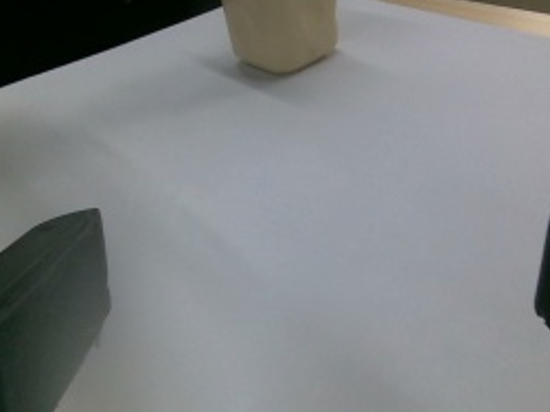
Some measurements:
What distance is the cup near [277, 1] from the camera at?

Maybe 38.1 cm.

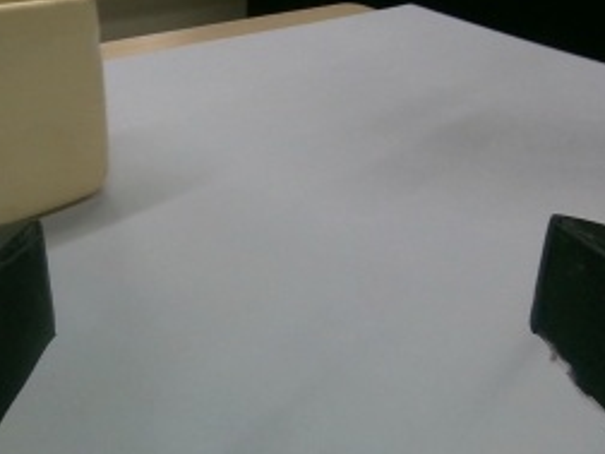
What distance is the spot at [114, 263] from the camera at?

Maybe 24.5 cm.

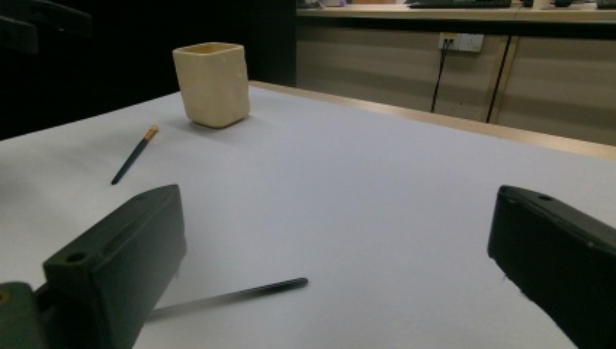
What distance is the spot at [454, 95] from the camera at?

Maybe 143.2 cm.

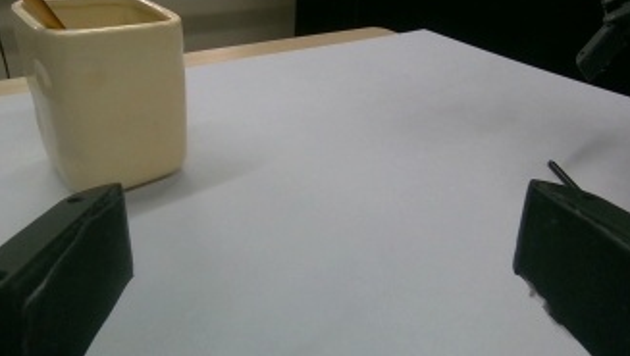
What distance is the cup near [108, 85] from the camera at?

Maybe 22.6 cm.

